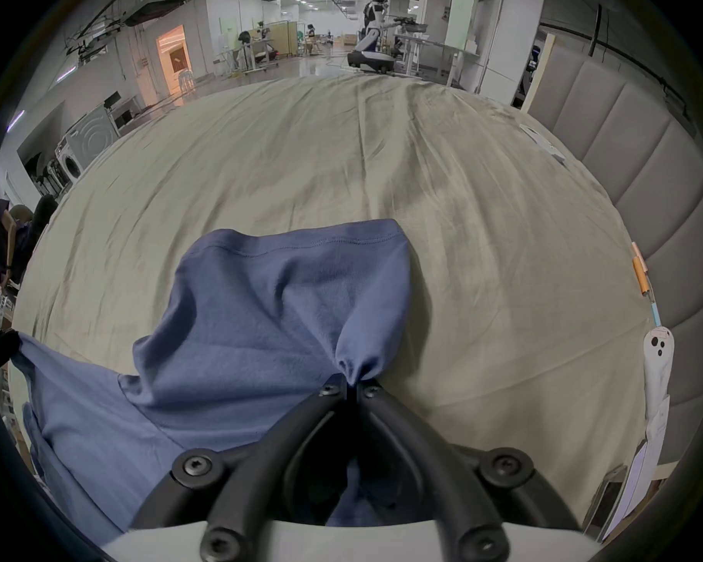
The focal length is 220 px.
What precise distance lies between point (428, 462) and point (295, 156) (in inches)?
10.02

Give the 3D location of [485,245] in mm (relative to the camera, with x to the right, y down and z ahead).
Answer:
(108, -29, 154)

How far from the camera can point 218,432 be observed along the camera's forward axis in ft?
0.29

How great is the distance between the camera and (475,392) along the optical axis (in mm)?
106

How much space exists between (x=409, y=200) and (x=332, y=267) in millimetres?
93

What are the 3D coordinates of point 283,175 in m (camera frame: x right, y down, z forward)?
(-0.065, -0.100, 0.186)

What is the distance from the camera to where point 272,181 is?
0.596 ft

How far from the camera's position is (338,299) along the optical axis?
0.13 m

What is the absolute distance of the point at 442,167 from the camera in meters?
0.20

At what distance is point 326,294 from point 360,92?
43.3 cm

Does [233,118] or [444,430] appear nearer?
[444,430]

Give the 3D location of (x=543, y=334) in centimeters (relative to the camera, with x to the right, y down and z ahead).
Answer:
(14.5, 4.0, 12.0)

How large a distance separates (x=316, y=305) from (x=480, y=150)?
29.9 centimetres

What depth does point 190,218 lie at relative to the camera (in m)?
0.16

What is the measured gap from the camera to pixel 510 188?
19.6 cm

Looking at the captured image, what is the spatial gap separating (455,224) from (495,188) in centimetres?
9.5

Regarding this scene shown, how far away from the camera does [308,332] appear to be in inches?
4.64

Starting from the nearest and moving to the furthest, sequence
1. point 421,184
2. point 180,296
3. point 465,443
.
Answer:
point 465,443 → point 180,296 → point 421,184

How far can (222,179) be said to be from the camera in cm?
18.6

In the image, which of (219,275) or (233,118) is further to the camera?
(233,118)

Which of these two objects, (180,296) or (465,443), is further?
(180,296)

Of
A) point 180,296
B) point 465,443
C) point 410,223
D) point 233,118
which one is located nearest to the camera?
point 465,443

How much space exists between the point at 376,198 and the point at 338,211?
0.03m
